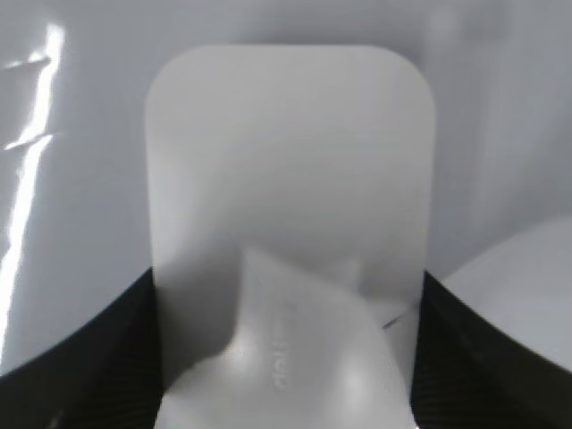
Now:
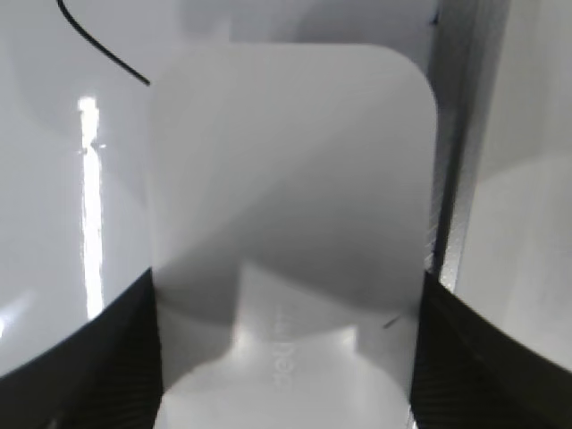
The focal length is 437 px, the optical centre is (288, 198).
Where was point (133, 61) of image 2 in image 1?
out of view
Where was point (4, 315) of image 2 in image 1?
out of view
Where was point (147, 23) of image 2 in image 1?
out of view
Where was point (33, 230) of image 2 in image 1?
out of view
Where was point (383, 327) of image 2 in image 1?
moved
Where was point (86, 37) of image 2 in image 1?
out of view
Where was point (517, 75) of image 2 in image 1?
out of view
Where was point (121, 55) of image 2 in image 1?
out of view
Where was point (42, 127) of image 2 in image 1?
out of view
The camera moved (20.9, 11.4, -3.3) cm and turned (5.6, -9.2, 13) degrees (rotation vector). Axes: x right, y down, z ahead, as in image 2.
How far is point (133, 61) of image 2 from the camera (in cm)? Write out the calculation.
Match in image 1: out of view, so can't triangulate
Estimated depth ≈ 14.5 cm
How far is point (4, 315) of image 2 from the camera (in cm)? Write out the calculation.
Match in image 1: out of view, so can't triangulate
Estimated depth ≈ 18.3 cm
